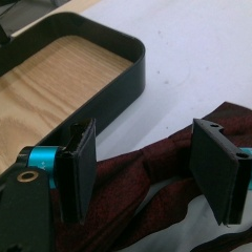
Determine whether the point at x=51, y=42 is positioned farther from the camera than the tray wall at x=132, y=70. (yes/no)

yes

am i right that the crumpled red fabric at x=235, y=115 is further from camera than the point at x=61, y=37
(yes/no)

no

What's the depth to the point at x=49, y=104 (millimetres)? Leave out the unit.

155

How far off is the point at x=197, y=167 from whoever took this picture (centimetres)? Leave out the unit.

8.8

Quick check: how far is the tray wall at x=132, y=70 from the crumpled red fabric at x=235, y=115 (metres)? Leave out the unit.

0.062

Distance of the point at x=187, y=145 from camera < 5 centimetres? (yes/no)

no

